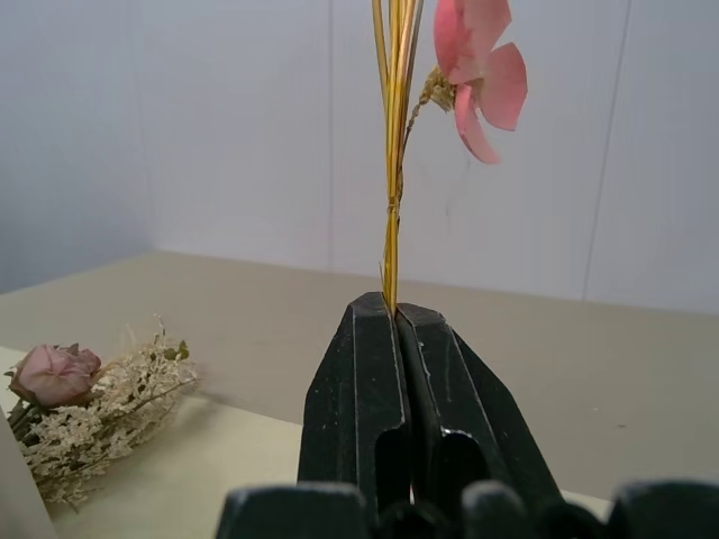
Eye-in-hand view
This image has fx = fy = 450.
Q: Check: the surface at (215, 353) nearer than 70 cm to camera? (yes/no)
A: yes
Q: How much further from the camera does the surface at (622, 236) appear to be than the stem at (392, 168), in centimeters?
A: about 48.3 cm
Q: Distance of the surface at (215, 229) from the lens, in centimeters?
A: about 80.6 cm
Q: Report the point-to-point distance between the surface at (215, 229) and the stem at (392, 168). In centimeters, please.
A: about 75.7 cm
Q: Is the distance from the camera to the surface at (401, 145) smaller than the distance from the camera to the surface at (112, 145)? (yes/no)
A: yes
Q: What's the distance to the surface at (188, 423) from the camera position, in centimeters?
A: about 35.8 cm
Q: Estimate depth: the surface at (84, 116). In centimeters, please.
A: about 81.5 cm
